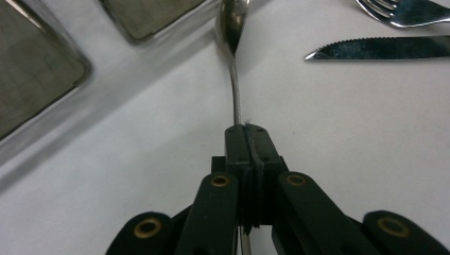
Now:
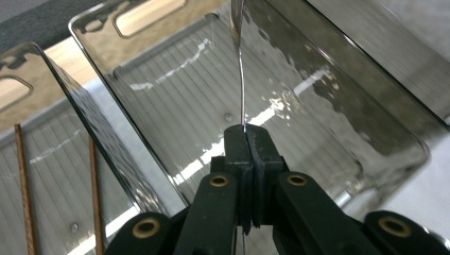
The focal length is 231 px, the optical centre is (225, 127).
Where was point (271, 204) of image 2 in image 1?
on the gripper
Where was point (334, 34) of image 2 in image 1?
out of view
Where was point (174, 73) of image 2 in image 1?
out of view
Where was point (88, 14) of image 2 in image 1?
out of view
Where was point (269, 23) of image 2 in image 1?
out of view
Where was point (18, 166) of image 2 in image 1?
out of view
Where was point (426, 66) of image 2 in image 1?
out of view
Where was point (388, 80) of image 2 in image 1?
out of view
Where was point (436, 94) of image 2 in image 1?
out of view
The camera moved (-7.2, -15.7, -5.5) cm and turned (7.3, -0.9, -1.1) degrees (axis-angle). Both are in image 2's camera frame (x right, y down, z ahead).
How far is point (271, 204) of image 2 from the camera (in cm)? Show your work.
In image 1: it moves with the camera, so can't triangulate
Depth ≈ 6.7 cm
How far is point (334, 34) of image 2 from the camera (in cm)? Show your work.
In image 1: out of view, so can't triangulate
Depth ≈ 19.2 cm
